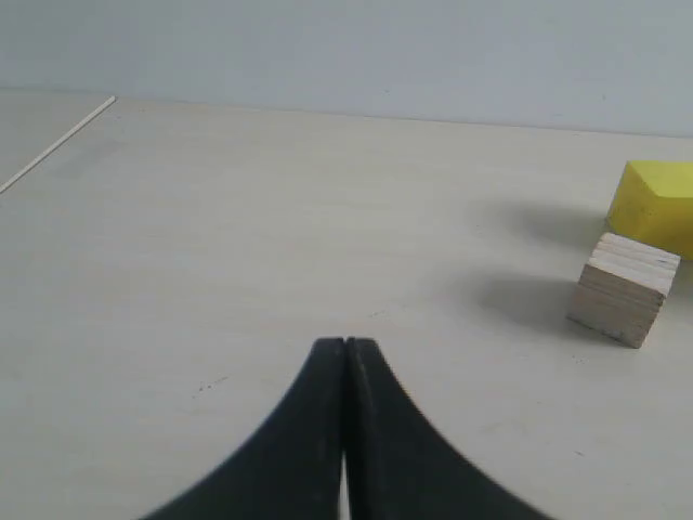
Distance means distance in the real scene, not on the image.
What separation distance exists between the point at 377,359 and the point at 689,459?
0.28 meters

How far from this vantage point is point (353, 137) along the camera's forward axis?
2.032 feet

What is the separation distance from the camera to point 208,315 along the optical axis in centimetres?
37.6

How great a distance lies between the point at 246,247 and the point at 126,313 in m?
0.11

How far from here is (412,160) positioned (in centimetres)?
57.6

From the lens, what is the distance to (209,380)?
33.0cm

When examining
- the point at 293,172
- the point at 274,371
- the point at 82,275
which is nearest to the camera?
the point at 274,371

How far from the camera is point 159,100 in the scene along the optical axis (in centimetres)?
68.8

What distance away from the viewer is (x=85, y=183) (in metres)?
0.52

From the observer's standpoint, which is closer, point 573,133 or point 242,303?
point 242,303

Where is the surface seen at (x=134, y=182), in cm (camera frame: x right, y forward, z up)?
(-20.4, 52.1, 5.2)

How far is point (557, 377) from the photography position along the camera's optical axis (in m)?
0.34

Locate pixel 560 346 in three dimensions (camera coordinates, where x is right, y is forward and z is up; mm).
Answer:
(145, 361, -74)

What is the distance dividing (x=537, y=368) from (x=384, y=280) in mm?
126

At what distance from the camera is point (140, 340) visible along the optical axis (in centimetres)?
35.5

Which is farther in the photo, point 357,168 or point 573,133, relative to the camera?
point 573,133

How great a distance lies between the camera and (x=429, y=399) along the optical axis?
1.058 feet

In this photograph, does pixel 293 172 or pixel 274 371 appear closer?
pixel 274 371

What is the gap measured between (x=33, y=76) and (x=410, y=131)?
0.48 m

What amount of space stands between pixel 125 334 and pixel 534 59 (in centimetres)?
51.6

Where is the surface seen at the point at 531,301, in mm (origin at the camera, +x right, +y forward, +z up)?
(138, 396, -49)

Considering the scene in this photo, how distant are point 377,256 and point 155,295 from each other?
17.3 cm

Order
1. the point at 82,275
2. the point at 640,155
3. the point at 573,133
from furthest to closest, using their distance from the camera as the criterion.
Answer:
the point at 573,133 → the point at 640,155 → the point at 82,275
